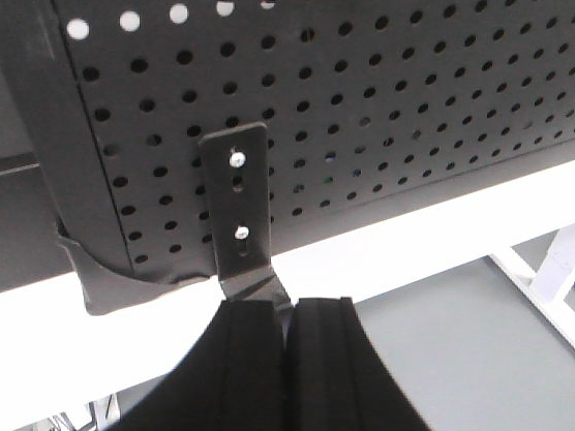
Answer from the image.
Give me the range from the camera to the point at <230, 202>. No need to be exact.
About 23 cm
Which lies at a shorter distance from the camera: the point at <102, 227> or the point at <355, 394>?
The point at <355, 394>
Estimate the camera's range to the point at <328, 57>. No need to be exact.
About 21 cm
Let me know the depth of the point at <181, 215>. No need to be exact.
About 23 cm
